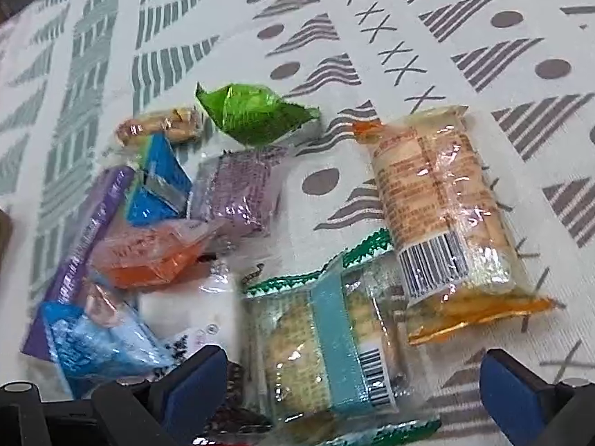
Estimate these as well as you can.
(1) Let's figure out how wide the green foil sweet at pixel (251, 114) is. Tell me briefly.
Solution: Best guess: 0.028m.
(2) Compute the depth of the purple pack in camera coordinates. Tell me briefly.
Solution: The purple pack sits about 0.233m away.
